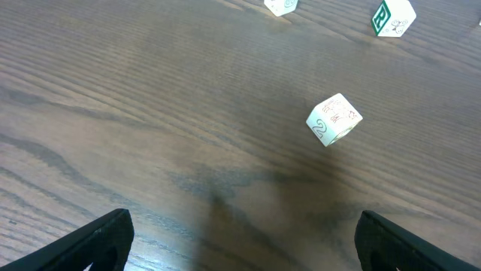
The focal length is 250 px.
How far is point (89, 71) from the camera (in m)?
0.240
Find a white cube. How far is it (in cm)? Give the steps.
Location: (333, 119)
Edge pixels: (315, 134), (349, 103)
Span in pixels = sqrt((349 - 315)**2 + (134 - 103)**2) = 46 px
True span ~ 3.9 cm
Distance = focal length * true span / span in pixels = 250 * 3.9 / 46 = 21.2 cm
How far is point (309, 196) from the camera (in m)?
0.202
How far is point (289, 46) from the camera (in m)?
0.275
